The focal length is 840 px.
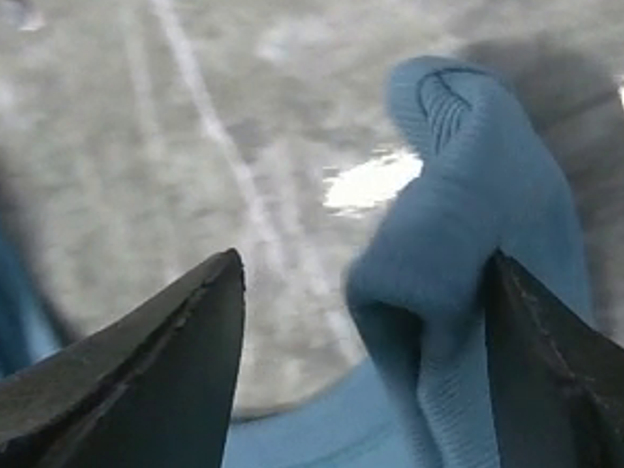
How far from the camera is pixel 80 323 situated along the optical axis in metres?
0.255

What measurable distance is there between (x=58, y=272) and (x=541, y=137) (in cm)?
15.5

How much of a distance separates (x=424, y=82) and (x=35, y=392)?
10.1cm

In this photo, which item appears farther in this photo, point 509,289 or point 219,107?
point 219,107

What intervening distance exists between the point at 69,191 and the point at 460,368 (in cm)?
13.5

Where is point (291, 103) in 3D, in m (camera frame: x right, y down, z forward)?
(-0.004, -0.030, 0.194)

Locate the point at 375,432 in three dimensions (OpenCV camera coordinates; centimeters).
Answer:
(1.5, 4.6, 19.7)

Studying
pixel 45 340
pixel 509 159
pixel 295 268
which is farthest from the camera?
pixel 45 340

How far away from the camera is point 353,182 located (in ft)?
0.620

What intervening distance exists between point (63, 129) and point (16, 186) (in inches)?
1.15

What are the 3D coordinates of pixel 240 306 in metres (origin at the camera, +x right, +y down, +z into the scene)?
(-0.012, 0.013, 0.151)

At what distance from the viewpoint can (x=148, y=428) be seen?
0.320 ft

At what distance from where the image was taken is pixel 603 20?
14.9 centimetres

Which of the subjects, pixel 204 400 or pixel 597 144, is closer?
pixel 204 400

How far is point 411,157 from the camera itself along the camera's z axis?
17.9 cm

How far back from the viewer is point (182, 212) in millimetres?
222

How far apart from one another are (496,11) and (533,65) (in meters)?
0.013

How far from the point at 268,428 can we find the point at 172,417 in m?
0.112

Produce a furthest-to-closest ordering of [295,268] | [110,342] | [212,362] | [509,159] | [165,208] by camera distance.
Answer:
[165,208] → [295,268] → [509,159] → [212,362] → [110,342]

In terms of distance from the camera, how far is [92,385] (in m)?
0.092

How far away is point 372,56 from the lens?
0.179m

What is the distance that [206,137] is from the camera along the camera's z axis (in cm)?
21.2

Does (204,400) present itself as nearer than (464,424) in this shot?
Yes
